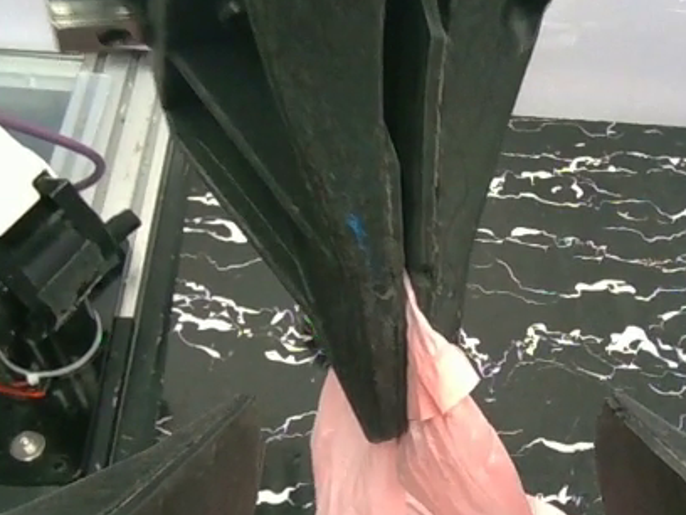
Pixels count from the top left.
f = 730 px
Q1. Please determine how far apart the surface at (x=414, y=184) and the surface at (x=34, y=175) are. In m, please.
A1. 0.349 metres

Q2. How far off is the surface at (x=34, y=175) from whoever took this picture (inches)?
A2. 16.4 inches

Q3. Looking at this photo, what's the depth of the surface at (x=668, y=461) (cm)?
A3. 9.7 centimetres

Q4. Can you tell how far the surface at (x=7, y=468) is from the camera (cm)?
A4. 47.2 centimetres

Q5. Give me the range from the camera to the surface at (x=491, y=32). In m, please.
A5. 0.106 metres

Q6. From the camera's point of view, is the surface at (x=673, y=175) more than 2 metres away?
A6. no

